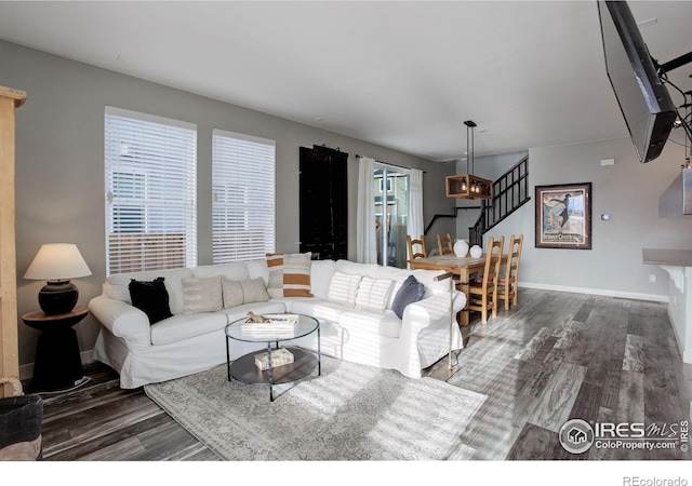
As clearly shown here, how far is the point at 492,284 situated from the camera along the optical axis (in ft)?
15.7

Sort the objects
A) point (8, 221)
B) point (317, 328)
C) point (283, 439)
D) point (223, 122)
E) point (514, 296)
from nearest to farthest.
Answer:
point (8, 221)
point (283, 439)
point (317, 328)
point (223, 122)
point (514, 296)

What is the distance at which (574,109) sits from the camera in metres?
4.52

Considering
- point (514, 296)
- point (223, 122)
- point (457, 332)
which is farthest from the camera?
point (514, 296)

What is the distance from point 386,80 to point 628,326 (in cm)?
424

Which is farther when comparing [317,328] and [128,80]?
[128,80]

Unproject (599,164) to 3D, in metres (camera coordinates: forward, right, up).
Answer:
(6.29, 4.58, 1.42)

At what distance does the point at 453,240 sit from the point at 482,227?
114 centimetres

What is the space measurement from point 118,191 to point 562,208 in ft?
23.7

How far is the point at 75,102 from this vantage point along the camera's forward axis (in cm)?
322

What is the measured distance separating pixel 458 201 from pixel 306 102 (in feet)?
19.2

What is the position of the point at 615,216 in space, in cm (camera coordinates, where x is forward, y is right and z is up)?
(619, 480, 47)

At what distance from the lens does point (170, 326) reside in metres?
2.93

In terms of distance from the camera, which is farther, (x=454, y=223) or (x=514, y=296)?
(x=454, y=223)

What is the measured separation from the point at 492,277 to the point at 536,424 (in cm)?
292

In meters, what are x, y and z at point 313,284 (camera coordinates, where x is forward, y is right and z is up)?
(4.18, -0.40, -0.50)

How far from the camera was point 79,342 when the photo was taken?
3295 mm

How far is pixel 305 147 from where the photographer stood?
527 cm

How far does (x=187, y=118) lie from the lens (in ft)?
13.1

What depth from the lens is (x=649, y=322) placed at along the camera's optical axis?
4574 millimetres

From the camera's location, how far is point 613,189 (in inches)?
244

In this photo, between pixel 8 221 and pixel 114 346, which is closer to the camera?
pixel 8 221

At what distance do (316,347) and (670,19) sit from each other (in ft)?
12.8
